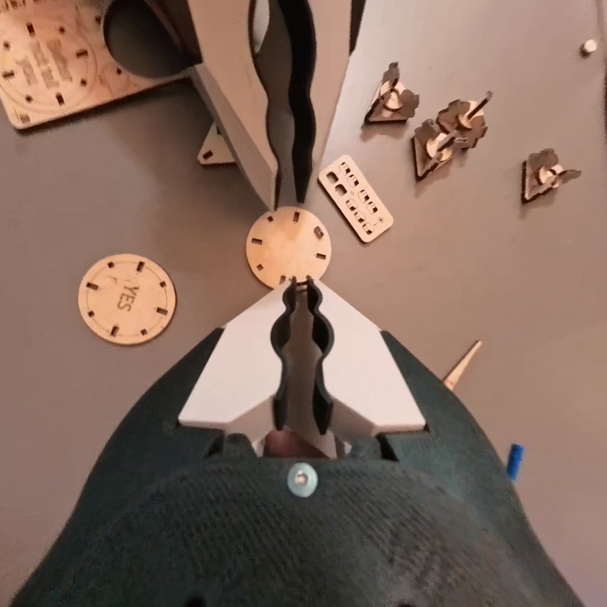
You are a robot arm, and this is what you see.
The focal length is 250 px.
Q1. How far does the disc at (288, 248) lie from the point of view of this shot?
A1. 6 inches

Q2. How far does the cut-out board at (49, 65) lie from the point of view of this shot?
A2. 6 inches

Q3. How far does the spot at pixel (602, 222) lie from the point of view of this shot?
A3. 7 inches

Q4. How far does the spot at pixel (347, 456) lie from the point of view of this shot?
A4. 2 inches

Q5. How far does the spot at pixel (168, 11) lie from the point of view of this shot?
A5. 3 inches

